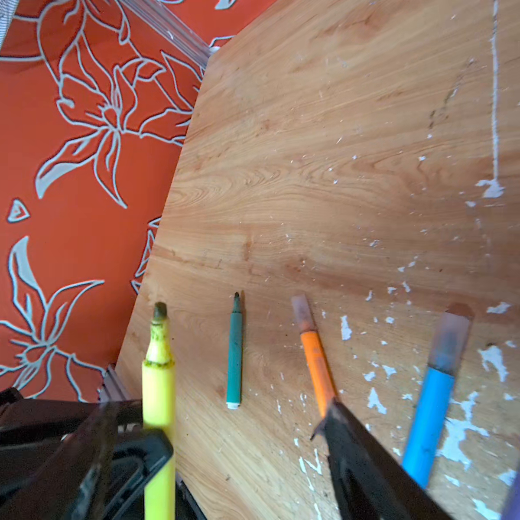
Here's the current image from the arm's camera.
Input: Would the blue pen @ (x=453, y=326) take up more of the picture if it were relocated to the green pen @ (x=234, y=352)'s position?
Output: No
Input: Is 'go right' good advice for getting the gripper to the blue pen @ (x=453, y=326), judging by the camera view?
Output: Yes
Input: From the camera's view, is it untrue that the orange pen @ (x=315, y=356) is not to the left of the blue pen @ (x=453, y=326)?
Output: Yes
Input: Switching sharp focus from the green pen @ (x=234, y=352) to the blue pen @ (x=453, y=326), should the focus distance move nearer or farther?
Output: Nearer
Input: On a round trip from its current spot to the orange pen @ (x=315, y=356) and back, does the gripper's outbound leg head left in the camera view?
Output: No
